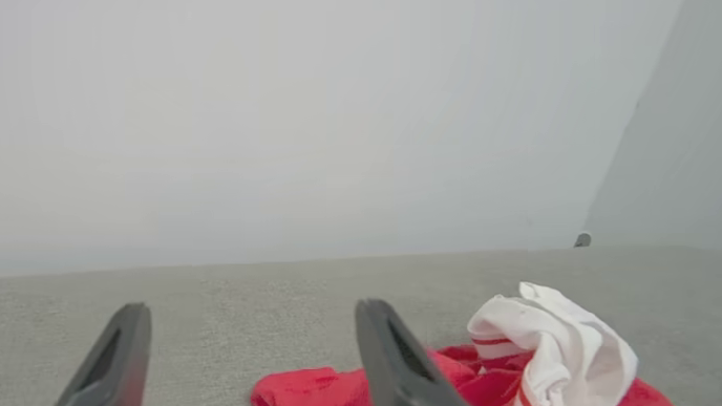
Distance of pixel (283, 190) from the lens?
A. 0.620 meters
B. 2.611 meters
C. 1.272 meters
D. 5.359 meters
A

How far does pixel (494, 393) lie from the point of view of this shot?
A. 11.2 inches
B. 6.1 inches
A

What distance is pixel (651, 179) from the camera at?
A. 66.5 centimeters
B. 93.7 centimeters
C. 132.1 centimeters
B

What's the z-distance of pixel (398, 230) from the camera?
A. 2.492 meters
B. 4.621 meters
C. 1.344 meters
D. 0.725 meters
D

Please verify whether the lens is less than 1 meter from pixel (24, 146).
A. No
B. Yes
B

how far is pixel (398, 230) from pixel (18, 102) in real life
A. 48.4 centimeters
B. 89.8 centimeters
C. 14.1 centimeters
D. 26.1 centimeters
A

